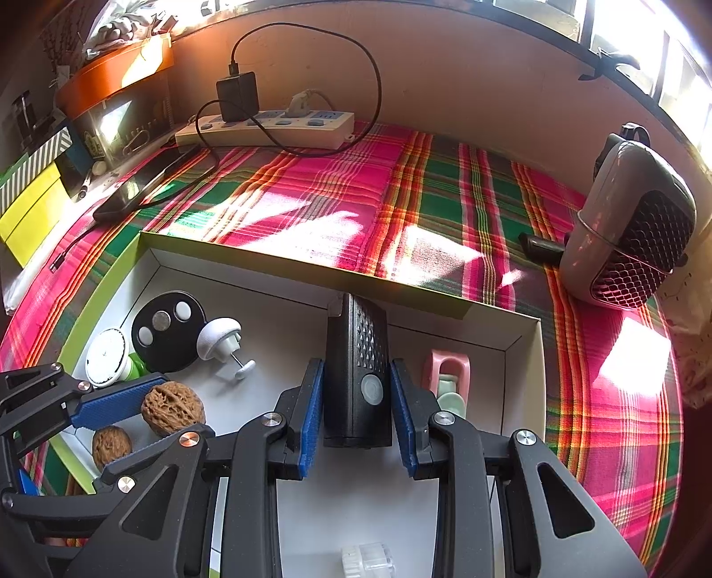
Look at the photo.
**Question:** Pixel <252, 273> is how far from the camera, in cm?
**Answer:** 13.8 centimeters

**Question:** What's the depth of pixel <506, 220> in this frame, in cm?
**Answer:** 21.4 centimeters

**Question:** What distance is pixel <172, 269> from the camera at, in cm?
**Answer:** 16.1 centimeters

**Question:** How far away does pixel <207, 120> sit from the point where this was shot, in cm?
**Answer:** 30.3 centimeters

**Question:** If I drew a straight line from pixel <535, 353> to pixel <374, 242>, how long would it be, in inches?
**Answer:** 4.8 inches

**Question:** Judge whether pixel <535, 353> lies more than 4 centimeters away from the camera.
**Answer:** yes

